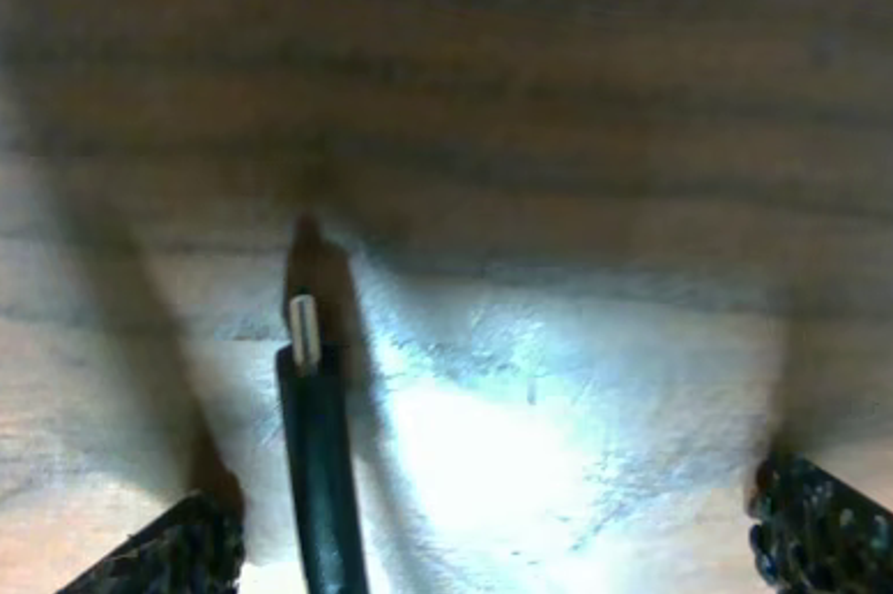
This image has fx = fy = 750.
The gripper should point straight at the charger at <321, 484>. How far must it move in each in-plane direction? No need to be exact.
0.01 m to the left, 0.02 m up.
